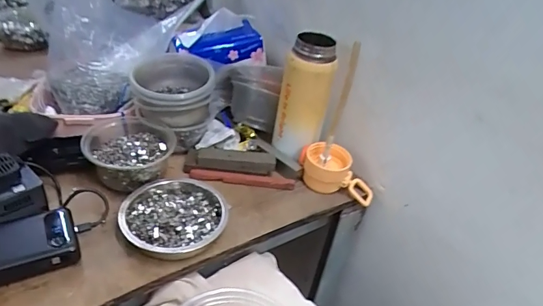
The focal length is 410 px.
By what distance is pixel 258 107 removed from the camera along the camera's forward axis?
0.670 meters

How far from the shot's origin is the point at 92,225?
485 millimetres

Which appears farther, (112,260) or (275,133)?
(275,133)

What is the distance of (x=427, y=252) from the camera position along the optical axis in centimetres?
57.8

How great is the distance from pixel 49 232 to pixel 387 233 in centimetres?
46.0

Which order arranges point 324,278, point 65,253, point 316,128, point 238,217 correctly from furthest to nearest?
point 324,278, point 316,128, point 238,217, point 65,253

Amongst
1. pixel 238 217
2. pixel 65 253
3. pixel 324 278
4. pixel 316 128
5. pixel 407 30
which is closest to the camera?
pixel 65 253

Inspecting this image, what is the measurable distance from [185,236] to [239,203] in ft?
0.388

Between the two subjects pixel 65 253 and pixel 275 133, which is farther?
pixel 275 133

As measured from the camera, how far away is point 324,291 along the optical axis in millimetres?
722

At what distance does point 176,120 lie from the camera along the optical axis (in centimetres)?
61.0

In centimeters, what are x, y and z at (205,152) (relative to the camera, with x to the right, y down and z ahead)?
(-10.0, 0.0, 62.2)

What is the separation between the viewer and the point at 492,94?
44.9 centimetres

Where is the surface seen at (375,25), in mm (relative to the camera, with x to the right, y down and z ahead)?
(129, -158, 507)

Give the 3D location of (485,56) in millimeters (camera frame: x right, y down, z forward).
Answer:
(235, -105, 450)

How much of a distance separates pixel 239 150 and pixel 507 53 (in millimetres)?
369

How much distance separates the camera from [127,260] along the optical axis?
0.469 m

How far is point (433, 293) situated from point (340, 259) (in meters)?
0.153

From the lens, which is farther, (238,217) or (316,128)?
(316,128)

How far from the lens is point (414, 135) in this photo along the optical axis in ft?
1.735

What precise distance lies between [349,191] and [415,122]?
137 mm

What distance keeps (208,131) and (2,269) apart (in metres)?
0.324

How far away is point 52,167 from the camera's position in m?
0.576
